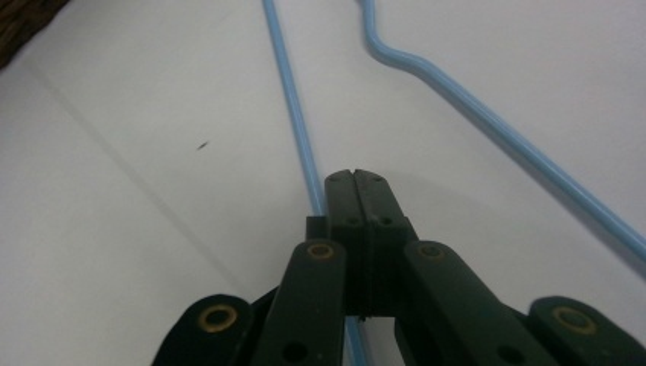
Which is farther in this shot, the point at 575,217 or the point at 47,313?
the point at 47,313

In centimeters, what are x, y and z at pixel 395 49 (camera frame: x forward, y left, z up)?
(12.4, -2.7, 5.0)

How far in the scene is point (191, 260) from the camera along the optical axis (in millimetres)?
119

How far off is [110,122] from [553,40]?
175 millimetres

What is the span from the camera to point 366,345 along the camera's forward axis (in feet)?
0.33

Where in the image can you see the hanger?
(294,115)

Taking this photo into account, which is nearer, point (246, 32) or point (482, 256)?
point (482, 256)

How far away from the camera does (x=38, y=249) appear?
131 mm

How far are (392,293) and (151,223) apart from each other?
96 millimetres

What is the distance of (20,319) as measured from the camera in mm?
125

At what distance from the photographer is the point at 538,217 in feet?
0.33

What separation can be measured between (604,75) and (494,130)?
4.0cm

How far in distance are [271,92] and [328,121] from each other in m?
0.03

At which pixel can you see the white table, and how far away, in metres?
(115,189), 0.131 metres

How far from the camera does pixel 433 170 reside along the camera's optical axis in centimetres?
11.1

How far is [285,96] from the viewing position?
0.420ft

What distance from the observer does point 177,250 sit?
12.0 cm

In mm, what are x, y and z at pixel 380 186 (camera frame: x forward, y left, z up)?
(89, -15, -1)
